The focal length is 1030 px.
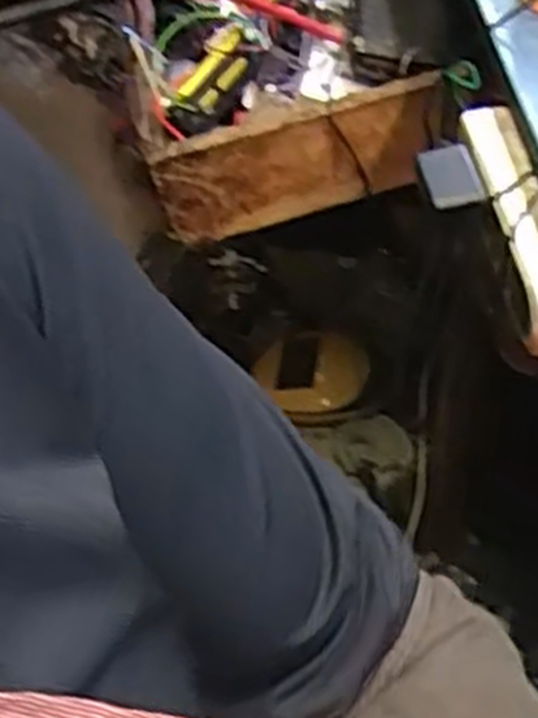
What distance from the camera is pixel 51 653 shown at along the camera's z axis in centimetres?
25.7

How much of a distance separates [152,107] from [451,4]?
26.4 centimetres

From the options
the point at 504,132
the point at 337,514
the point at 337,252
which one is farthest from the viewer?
the point at 337,252

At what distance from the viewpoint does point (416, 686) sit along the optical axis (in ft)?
1.300

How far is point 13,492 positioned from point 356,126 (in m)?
0.619

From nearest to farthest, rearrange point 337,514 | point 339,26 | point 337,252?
1. point 337,514
2. point 339,26
3. point 337,252

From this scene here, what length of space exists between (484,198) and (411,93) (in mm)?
195

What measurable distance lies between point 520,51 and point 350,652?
17.08 inches

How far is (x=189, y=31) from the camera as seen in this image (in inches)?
36.01

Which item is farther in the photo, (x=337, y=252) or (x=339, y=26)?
(x=337, y=252)

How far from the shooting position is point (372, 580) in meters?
0.383

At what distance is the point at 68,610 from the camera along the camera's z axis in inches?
10.10

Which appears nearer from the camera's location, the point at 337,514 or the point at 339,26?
the point at 337,514

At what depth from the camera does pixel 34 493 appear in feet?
0.823

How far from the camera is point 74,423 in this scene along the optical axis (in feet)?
0.895

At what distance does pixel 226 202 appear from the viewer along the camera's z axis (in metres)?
0.844

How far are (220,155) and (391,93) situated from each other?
0.471ft

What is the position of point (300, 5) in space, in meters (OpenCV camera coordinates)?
(0.028, -0.306, 0.894)

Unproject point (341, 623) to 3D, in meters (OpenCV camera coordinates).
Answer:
(0.027, 0.097, 0.377)

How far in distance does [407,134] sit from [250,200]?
0.141 meters

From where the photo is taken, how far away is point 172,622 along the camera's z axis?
305mm

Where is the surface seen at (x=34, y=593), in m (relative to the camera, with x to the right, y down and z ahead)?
(-0.054, 0.055, 0.247)
